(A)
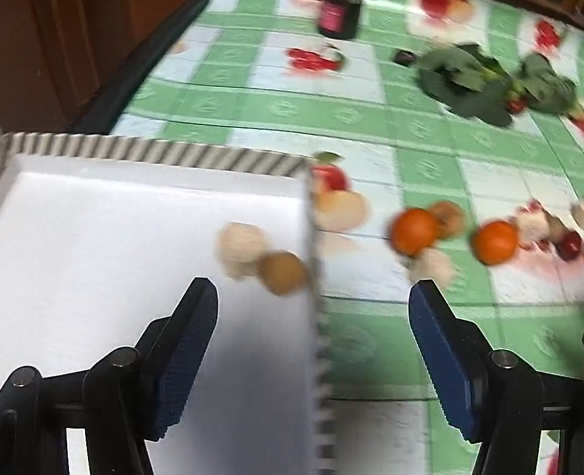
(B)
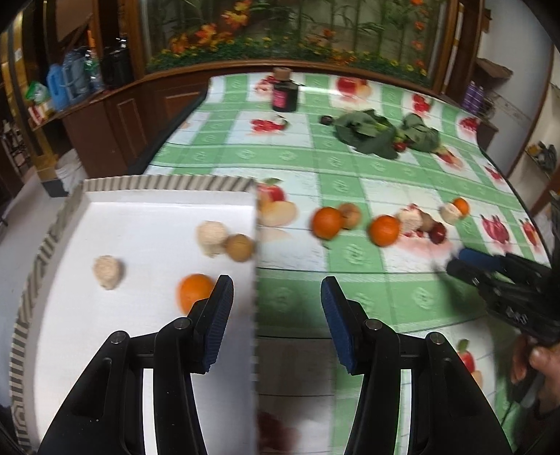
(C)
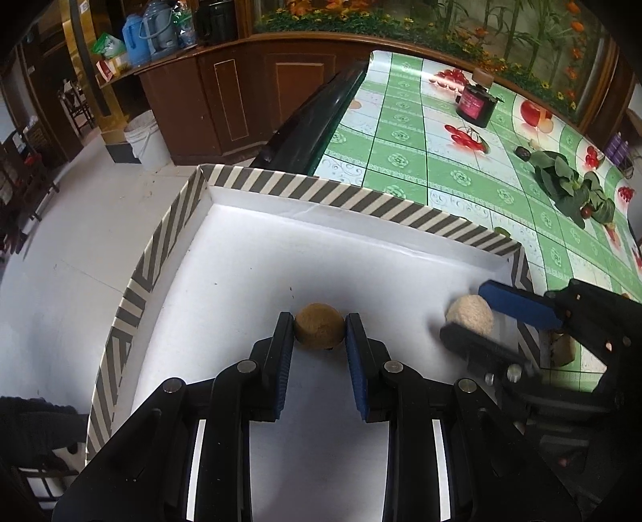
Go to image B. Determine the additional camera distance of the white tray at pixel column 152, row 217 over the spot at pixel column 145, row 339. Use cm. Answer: How much farther the white tray at pixel column 152, row 217 is than the spot at pixel column 145, row 339 from the camera: 14.0cm.
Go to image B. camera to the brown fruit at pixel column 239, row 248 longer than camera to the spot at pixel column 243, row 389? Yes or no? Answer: Yes
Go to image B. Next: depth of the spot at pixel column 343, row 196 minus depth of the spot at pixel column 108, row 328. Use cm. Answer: Relative to the spot at pixel column 108, row 328, the spot at pixel column 343, row 196 is further back by 12.5cm.
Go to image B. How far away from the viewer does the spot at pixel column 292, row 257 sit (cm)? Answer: From where the picture was taken, the spot at pixel column 292, row 257 is about 20.2cm away.
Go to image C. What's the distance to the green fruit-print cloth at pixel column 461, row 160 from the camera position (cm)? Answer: Measured from the camera, the green fruit-print cloth at pixel column 461, row 160 is 22.7cm away.
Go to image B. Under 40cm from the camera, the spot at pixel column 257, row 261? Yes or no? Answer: Yes
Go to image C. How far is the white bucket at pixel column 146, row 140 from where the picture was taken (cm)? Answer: The image puts the white bucket at pixel column 146, row 140 at a depth of 112.6cm.
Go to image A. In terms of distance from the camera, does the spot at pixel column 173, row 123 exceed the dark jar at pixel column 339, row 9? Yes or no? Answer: No
